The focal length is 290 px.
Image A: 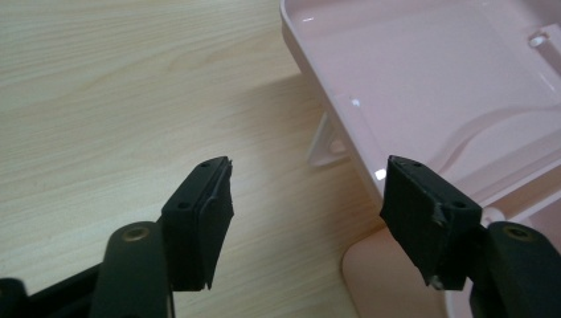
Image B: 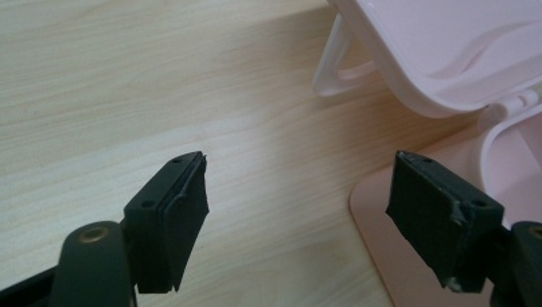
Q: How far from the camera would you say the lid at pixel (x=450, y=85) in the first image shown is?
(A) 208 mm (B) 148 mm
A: A
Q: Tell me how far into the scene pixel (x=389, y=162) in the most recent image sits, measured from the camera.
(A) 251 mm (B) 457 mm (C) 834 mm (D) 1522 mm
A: A
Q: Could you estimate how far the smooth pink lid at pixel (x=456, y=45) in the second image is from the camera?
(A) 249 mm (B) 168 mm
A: B
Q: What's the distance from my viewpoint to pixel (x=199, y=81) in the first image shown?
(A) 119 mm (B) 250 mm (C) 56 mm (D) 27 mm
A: B
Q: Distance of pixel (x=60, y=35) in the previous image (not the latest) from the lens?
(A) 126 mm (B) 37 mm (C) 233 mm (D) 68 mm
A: C
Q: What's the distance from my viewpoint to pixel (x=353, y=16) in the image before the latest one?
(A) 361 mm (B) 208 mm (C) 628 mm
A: B
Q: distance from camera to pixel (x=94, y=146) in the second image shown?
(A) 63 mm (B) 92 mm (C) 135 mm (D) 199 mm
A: D
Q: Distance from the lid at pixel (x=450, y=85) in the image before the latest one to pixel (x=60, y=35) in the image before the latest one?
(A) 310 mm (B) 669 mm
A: A
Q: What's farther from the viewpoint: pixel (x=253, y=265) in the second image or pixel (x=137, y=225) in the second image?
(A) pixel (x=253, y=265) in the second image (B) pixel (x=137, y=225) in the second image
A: A
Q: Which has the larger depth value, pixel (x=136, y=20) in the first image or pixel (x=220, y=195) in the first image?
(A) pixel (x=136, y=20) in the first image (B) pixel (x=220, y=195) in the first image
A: A
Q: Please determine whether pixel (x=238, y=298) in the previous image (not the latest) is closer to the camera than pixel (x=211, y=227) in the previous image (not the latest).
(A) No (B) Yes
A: A
